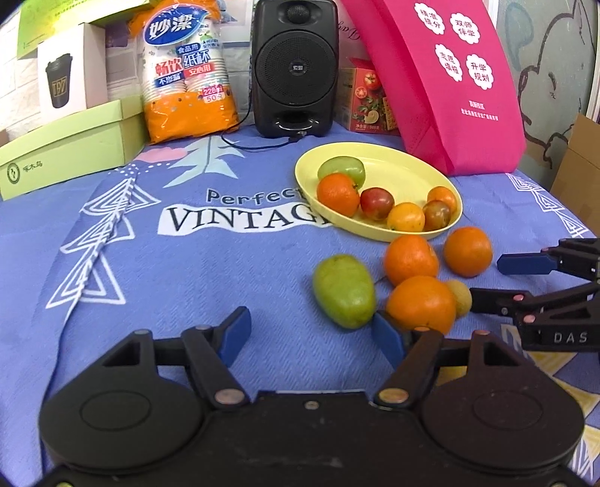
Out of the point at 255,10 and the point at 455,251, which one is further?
the point at 255,10

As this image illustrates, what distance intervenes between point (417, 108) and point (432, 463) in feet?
1.281

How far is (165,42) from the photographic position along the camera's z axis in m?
0.291

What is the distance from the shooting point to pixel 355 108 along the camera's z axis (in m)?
0.413

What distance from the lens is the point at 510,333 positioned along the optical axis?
0.153 metres

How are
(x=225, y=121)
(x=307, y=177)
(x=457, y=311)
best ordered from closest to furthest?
1. (x=457, y=311)
2. (x=307, y=177)
3. (x=225, y=121)

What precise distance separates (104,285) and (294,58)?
1.192 feet

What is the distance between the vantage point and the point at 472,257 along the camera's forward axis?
0.193 meters

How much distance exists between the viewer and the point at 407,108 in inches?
13.54

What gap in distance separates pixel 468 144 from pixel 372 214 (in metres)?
0.246

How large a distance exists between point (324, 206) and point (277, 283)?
0.084 meters

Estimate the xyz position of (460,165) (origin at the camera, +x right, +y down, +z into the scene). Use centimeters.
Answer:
(21.2, -11.6, 34.2)

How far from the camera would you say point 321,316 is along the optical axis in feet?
0.556

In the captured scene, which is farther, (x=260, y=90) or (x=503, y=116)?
(x=503, y=116)

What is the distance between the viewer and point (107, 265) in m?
0.177

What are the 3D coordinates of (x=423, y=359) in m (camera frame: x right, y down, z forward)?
(0.034, 0.034, 0.075)

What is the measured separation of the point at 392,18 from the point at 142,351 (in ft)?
1.511

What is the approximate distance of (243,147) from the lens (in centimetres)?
34.7

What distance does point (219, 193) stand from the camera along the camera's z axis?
0.268 metres

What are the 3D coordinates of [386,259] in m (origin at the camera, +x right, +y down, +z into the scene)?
(0.051, 0.009, 0.186)

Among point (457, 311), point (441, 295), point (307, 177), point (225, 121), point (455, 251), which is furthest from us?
point (225, 121)

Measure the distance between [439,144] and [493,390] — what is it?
337 mm
